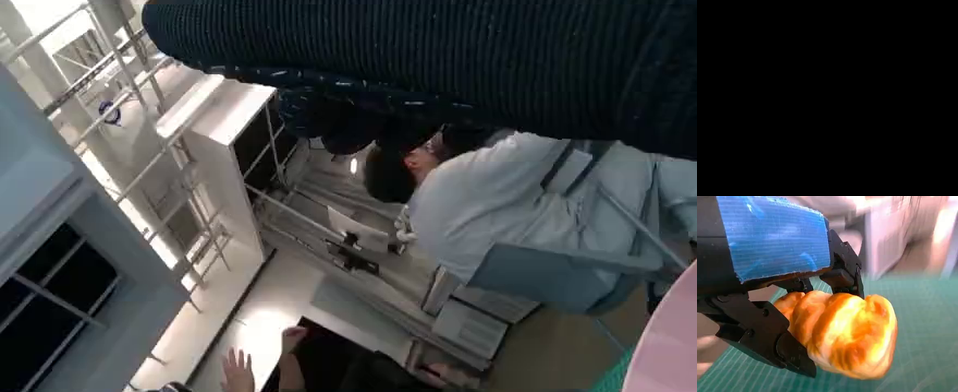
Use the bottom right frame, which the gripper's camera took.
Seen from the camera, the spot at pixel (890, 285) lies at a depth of 31.1 cm.
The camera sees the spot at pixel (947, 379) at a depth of 15.4 cm.
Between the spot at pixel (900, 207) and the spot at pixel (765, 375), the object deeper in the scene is the spot at pixel (900, 207).
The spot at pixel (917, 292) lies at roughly 28.0 cm from the camera.
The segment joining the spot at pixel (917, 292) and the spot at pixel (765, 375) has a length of 26.8 cm.
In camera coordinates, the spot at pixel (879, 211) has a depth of 74.5 cm.
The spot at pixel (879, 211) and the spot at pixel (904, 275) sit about 54.8 cm from each other.
